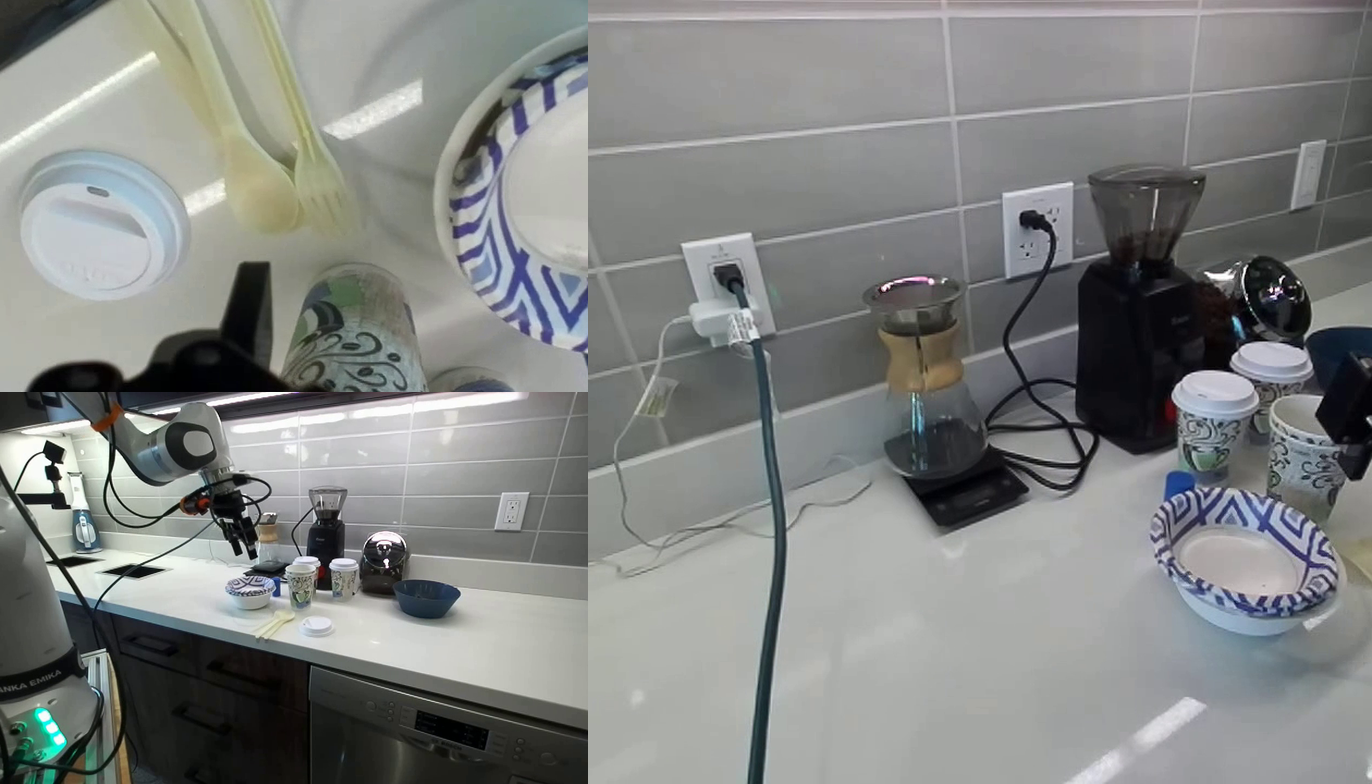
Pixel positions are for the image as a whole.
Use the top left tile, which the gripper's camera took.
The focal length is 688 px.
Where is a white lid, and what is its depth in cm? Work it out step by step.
Position in the image: (104, 226)
Edge pixels: (19, 226), (189, 226)
Apparent size = 189 - 19 = 170 px
Actual size ~ 8.7 cm
Depth = focal length * actual size / apparent size = 688 * 8.7 / 170 = 35.2 cm
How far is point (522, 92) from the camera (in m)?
0.26
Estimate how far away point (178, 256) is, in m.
0.38
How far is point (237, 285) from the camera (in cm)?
14.4
